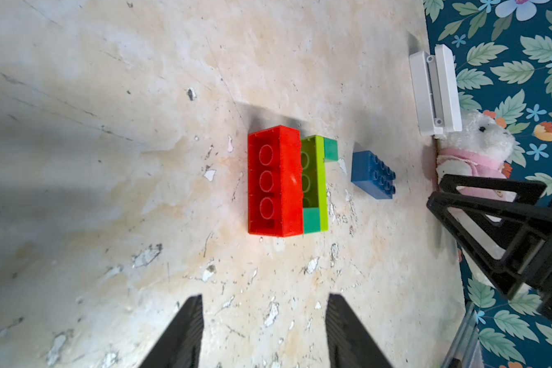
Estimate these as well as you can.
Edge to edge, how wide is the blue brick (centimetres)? My estimate is 3.5 centimetres.
